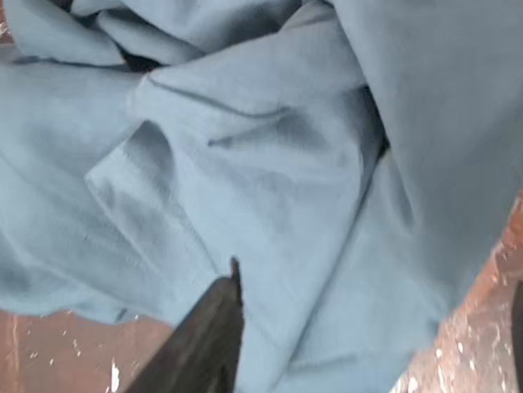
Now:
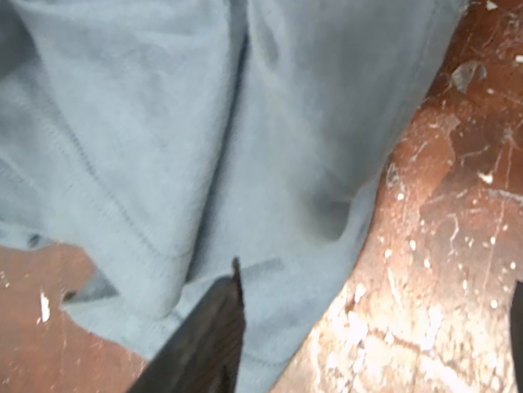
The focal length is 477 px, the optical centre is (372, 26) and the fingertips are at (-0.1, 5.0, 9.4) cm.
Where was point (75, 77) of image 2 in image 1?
[208, 190]
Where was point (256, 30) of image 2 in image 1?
[391, 192]
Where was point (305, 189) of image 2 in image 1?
[412, 310]
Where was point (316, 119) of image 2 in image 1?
[432, 263]
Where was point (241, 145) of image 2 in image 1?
[349, 262]
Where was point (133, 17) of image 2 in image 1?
[284, 163]
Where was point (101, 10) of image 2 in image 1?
[263, 157]
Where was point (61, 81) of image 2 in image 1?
[192, 191]
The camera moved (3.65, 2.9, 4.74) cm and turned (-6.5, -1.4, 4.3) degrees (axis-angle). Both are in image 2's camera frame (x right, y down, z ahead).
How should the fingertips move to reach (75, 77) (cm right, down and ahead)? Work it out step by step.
Match in image 1: (208, 190)
Lens distortion: small
With the camera's turn undone = (208, 190) rotated by (6.5, 1.4, -4.3) degrees = (236, 141)
Disparity in x = 236 - 75 = 161 px
Pixels from centre = 236 - 372 = -136 px
Depth = (focal length * move right - pixels from centre * move ahead) / disparity = (477 * 3.65 - (-136) * 4.74) / 161 = (1741.05 - (-644.64)) / 161 = 2385.69 / 161 = 14.8 cm
Right of the camera = (x - centre x) * depth / focal length = (75 - 372) * 14.8 / 477 = -9.2 cm
Down from the camera = (y - centre y) * depth / focal length = (77 - 26) * 14.8 / 477 = 1.6 cm
From the fingertips = (right, down, depth) - fingertips = (-9.2, 1.6, 14.8) - (-0.1, 5.0, 9.4) = (-9.1, -3.4, 5.4) cm
If I closed now, would that point be between the fingertips? no
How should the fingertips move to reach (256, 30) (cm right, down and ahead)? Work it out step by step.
Match in image 1: (391, 192)
Lens distortion: small
With the camera's turn undone = (391, 192) rotated by (6.5, 1.4, -4.3) degrees = (412, 131)
Disparity in x = 412 - 256 = 156 px
Pixels from centre = 412 - 372 = 40 px
Depth = (focal length * move right - pixels from centre * move ahead) / disparity = (477 * 3.65 - 40 * 4.74) / 156 = (1741.05 - 189.6) / 156 = 1551.45 / 156 = 9.9 cm
Right of the camera = (x - centre x) * depth / focal length = (256 - 372) * 9.9 / 477 = -2.4 cm
Down from the camera = (y - centre y) * depth / focal length = (30 - 26) * 9.9 / 477 = 0.1 cm
From the fingertips = (right, down, depth) - fingertips = (-2.4, 0.1, 9.9) - (-0.1, 5.0, 9.4) = (-2.3, -4.9, 0.5) cm
If I closed now, would that point be between the fingertips? no
